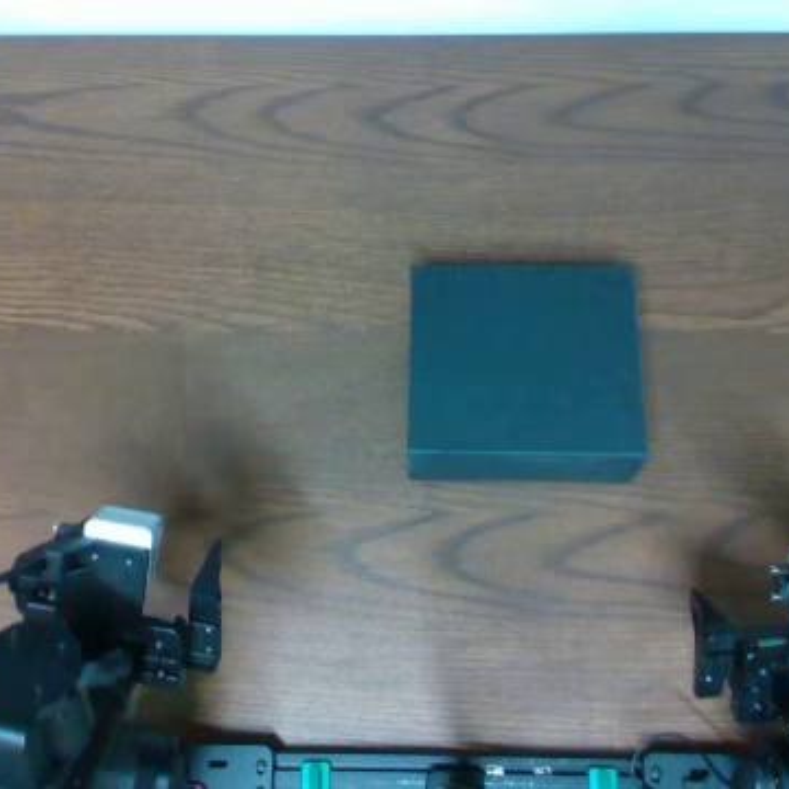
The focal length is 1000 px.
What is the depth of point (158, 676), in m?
0.654
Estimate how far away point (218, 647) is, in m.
0.664
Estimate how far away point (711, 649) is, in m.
0.691
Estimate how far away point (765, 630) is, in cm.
68.6
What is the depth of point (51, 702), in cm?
50.2
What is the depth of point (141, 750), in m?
0.698
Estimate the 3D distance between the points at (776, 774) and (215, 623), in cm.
39.6
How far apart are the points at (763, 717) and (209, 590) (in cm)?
39.3
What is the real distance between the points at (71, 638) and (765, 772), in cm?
47.6
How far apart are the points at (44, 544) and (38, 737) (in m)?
0.180
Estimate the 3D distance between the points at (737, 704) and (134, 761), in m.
0.418
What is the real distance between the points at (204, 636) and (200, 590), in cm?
3.2
